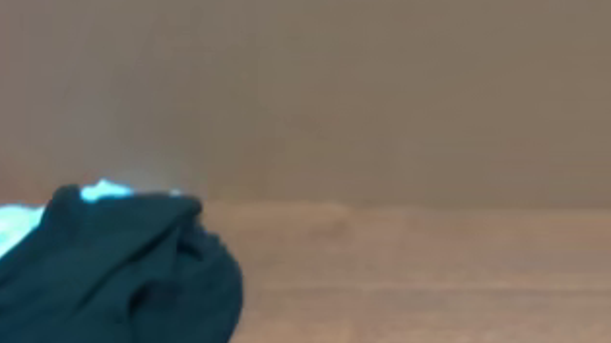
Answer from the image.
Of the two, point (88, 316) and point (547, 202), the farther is point (547, 202).
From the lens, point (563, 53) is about 54.2 cm away.
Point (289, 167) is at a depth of 63.1 cm.
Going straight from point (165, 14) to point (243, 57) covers 7.1 cm.
